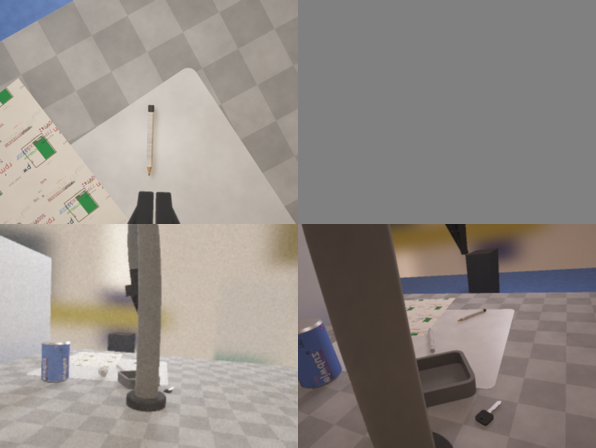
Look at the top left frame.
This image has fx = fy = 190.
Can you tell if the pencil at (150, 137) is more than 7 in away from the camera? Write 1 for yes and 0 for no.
1
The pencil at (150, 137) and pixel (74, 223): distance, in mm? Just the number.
166
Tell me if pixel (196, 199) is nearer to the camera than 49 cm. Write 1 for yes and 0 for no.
1
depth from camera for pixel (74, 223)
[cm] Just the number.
27.6
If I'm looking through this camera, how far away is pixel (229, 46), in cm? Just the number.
26.9
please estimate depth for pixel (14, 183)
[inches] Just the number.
10.8
